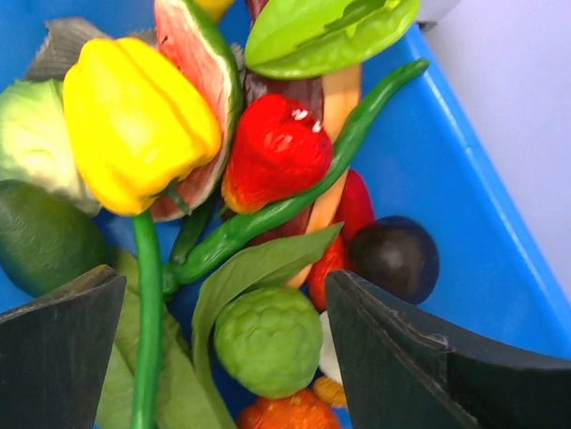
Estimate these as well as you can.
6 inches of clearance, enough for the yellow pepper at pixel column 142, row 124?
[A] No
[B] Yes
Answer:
B
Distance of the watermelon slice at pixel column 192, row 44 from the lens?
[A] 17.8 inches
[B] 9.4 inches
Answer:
B
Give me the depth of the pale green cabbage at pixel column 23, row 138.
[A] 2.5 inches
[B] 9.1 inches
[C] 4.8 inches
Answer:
B
